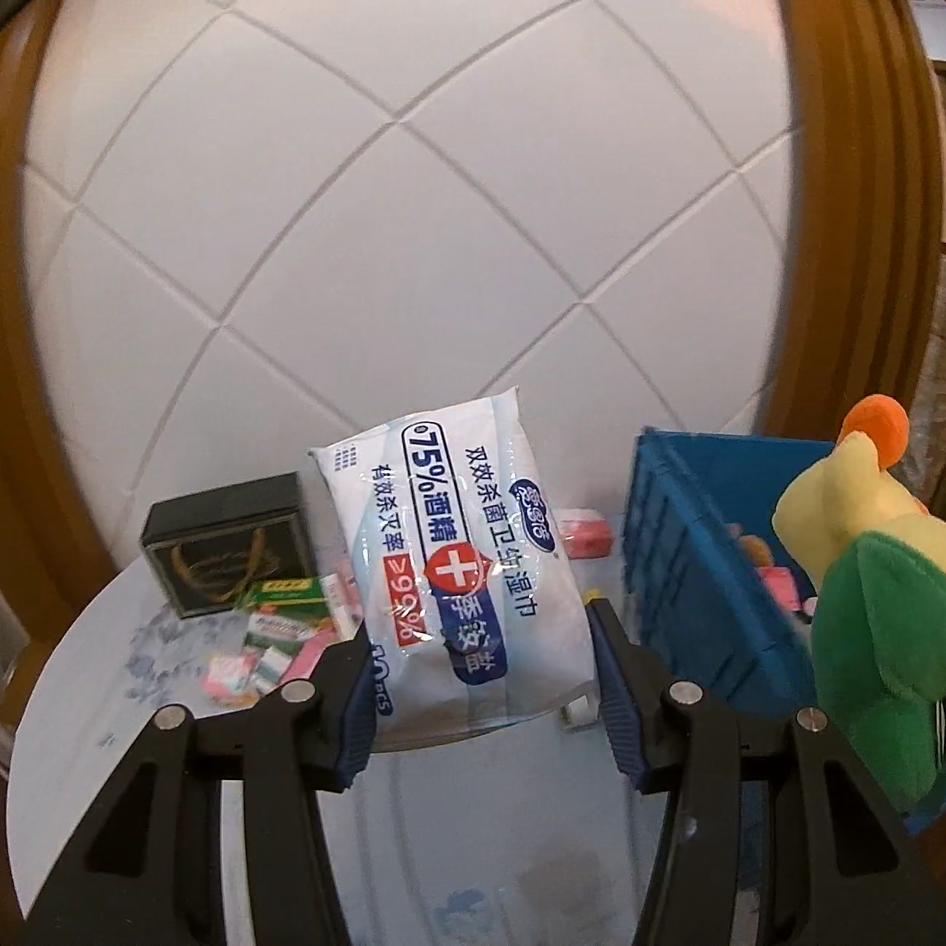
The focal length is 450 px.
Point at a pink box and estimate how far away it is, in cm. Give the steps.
Position in the image: (584, 535)
Edges: (585, 509), (587, 559)
Size in pixels = √((587 - 585)² + (559 - 509)²) = 50 px
Actual size ≈ 9.4 cm
Distance = focal length · actual size / size in pixels = 450 · 9.4 / 50 = 84.6 cm
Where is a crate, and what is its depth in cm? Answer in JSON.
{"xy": [693, 568], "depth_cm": 41.1}
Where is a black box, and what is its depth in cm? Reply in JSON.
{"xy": [228, 546], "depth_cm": 60.7}
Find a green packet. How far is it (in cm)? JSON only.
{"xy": [289, 594], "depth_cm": 64.5}
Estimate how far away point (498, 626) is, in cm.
9.8
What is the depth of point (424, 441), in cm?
12.7
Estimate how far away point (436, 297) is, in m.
0.65
